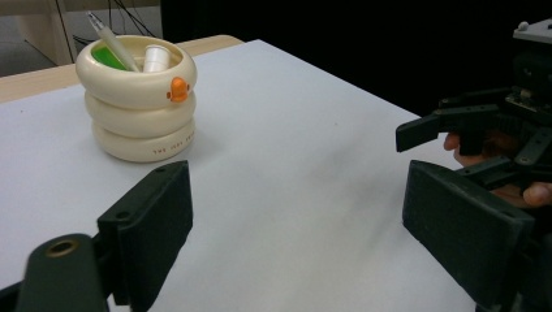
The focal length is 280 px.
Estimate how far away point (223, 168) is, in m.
0.309
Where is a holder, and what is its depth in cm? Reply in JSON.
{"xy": [136, 98], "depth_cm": 23.6}
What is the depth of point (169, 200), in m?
0.079
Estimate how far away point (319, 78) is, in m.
0.540
